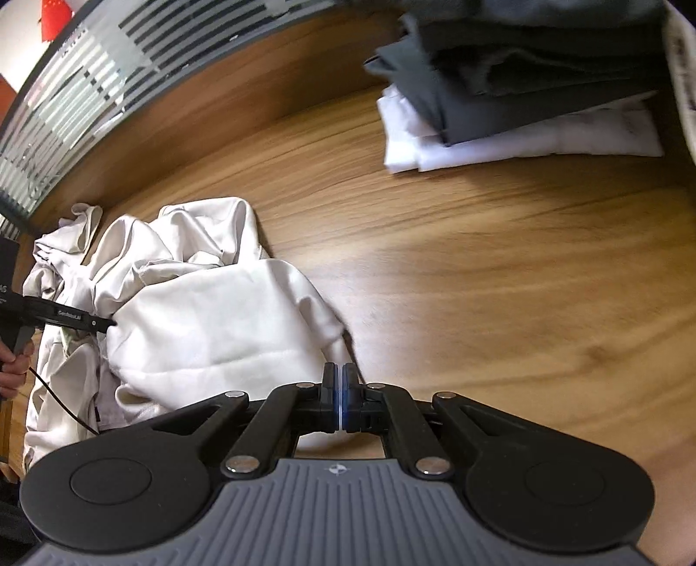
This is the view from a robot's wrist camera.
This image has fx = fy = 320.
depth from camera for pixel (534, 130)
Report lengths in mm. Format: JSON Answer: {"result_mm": 213}
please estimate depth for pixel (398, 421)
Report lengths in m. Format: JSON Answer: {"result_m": 0.072}
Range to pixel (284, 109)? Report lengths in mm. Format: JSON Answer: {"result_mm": 415}
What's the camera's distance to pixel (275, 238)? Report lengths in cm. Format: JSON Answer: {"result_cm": 29.6}
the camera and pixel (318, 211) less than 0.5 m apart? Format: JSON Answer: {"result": true}
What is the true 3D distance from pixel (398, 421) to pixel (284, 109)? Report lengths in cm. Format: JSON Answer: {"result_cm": 46.3}
